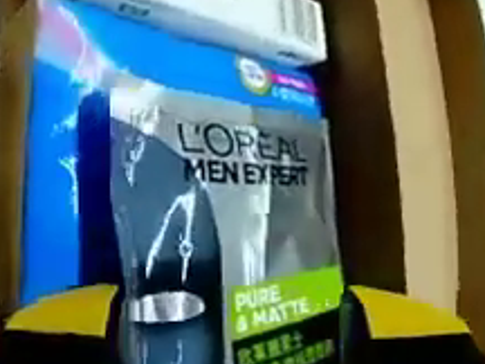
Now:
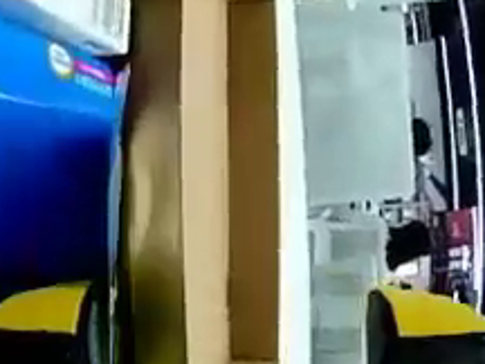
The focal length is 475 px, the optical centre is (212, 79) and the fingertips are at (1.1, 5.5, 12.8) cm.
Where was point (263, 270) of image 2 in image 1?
out of view
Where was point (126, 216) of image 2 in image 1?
[344, 232]
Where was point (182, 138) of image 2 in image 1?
[396, 141]
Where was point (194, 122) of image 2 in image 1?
[407, 123]
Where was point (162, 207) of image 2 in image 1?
[383, 219]
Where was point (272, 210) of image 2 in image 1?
out of view
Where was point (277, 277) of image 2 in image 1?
out of view
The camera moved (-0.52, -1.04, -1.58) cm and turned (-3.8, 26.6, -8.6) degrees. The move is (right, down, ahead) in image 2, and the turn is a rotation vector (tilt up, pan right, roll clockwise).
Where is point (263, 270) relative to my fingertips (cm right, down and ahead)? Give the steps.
In image 1: out of view, so can't triangulate
Depth ~ 34.5 cm
Right of the camera ~ 4.0 cm
Down from the camera ~ 14.8 cm
Offset = (right, down, depth) - fingertips = (4.0, 14.8, 34.5) - (1.1, 5.5, 12.8) = (2.9, 9.3, 21.7) cm
Between the fingers? no
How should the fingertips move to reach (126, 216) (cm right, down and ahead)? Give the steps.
In image 1: (344, 232)
Lens distortion: too large to triangulate
Depth ~ 21.9 cm
Right of the camera ~ -4.1 cm
Down from the camera ~ 6.6 cm
Offset = (right, down, depth) - fingertips = (-4.1, 6.6, 21.9) - (1.1, 5.5, 12.8) = (-5.2, 1.1, 9.1) cm
Between the fingers? no
